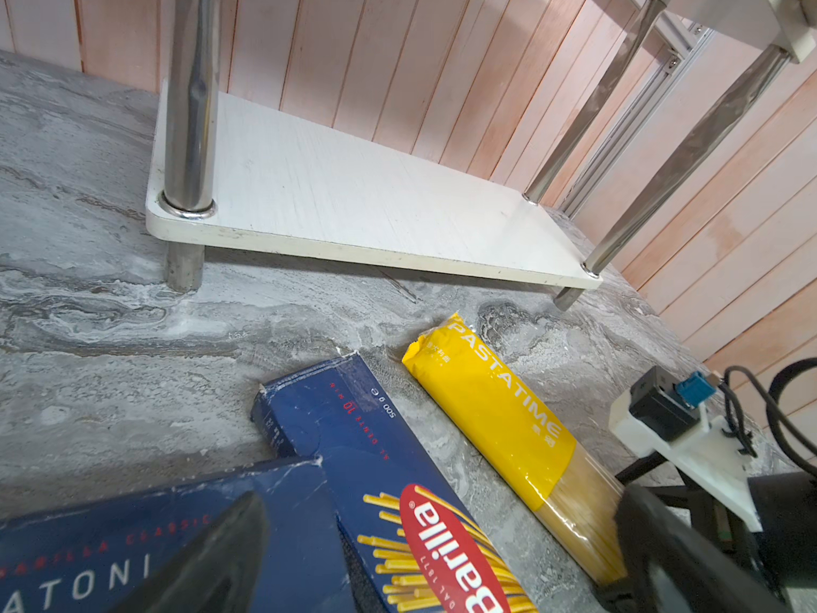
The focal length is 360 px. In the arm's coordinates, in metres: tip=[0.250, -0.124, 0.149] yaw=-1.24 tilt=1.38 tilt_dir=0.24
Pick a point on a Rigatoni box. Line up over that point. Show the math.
Rigatoni box: at (77, 554)
Where the gripper would land: (354, 596)
Gap right in the picture ≈ -0.089 m
Gap up in the picture ≈ 0.001 m
Picture right, in the arm's axes = (cos(yaw), sin(yaw)) = (cos(-1.24), sin(-1.24)) = (0.325, -0.946)
Picture up, in the arm's axes = (-sin(yaw), cos(yaw)) = (0.946, 0.325)
Move = gap right × picture right + gap up × picture up = -0.089 × (0.325, -0.946) + 0.001 × (0.946, 0.325) = (-0.028, 0.085) m
Goal = tip + move = (0.250, -0.124) + (-0.028, 0.085) = (0.222, -0.039) m
Length of the move = √((-0.028)² + 0.085²) = 0.089 m
Lined up before the move (within 0.02 m)? 0.089 ≥ 0.02, so no
